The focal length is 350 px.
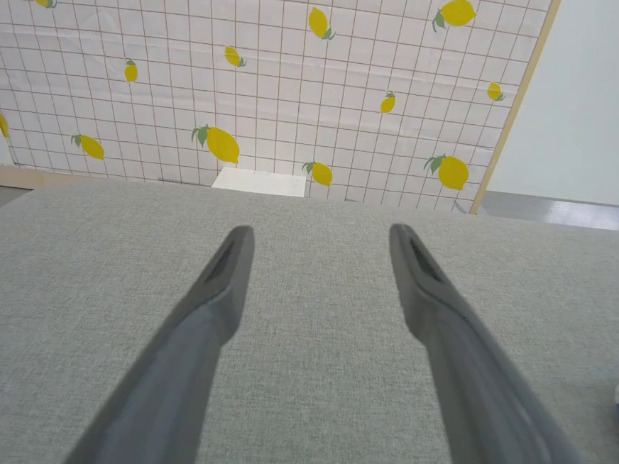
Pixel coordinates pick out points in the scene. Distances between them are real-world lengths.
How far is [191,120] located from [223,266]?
32.44 inches

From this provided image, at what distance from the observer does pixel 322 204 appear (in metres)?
0.383

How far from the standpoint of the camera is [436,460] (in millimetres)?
175

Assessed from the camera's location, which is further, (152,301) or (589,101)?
(589,101)

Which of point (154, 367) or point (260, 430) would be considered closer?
point (154, 367)

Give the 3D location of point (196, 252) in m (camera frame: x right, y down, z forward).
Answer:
(-0.092, 0.017, 0.285)

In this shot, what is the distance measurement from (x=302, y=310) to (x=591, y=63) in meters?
1.093

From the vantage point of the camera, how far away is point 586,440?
0.187 m

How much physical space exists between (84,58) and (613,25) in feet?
4.203

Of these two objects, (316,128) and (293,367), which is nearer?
(293,367)

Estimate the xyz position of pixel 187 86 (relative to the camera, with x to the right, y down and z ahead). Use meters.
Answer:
(-0.280, -0.335, 0.772)

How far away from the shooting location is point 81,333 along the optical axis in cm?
21.4

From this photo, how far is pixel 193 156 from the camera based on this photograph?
2.872ft

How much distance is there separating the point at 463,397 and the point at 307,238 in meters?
0.257

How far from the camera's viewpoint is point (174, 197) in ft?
1.195

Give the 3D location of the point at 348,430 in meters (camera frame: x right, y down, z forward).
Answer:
(0.020, 0.102, 0.182)

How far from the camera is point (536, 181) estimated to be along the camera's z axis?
3.522ft

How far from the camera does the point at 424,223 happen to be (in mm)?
370

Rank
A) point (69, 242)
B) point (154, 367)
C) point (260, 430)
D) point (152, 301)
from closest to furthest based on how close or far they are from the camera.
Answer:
point (154, 367) < point (260, 430) < point (152, 301) < point (69, 242)

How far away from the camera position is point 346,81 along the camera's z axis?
29.73 inches

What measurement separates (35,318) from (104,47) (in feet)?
2.416

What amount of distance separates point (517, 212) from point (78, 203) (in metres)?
1.217

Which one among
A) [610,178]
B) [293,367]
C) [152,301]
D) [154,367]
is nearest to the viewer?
[154,367]
